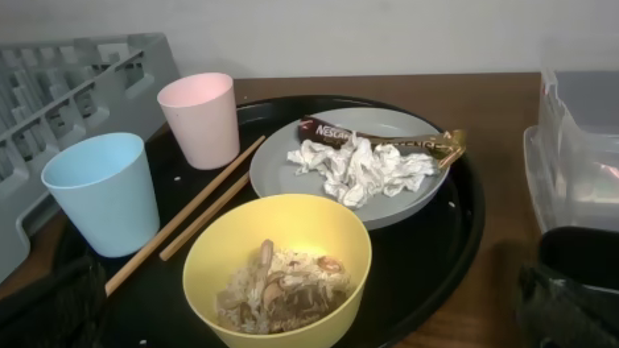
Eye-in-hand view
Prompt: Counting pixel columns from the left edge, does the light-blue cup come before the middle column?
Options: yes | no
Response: yes

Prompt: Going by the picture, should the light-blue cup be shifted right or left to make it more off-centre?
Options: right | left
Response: left

